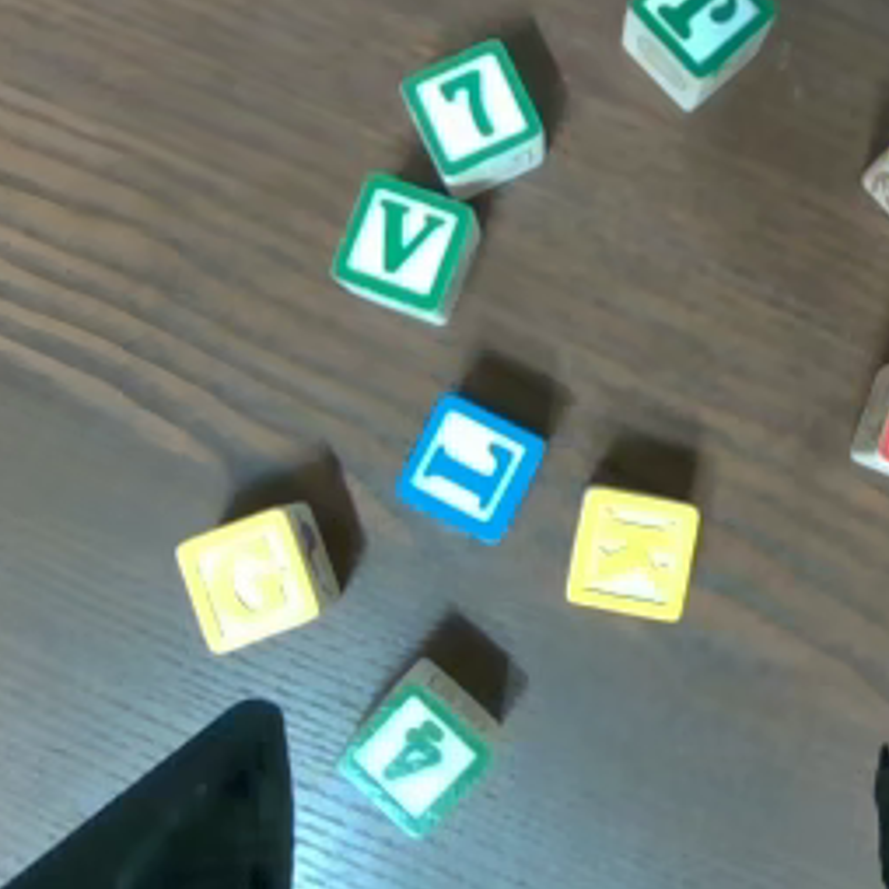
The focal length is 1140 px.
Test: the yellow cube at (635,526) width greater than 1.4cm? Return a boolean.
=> True
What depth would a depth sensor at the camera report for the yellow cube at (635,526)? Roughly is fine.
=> About 30cm from the camera.
